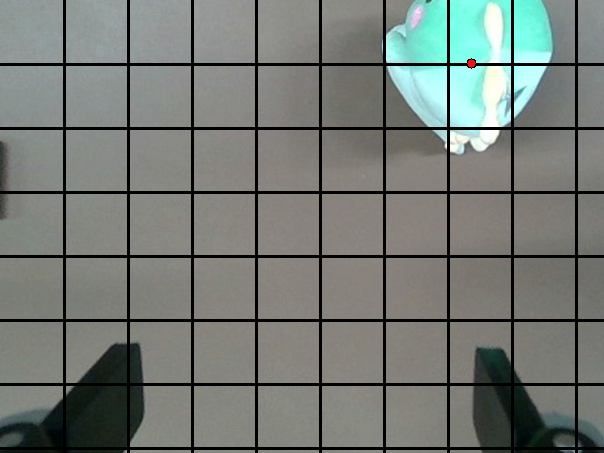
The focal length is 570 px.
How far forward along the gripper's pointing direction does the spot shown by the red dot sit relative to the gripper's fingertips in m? 0.228 m more.
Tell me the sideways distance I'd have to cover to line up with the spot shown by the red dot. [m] About 0.094 m to the right.
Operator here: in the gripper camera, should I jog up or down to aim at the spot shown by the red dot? Should be up.
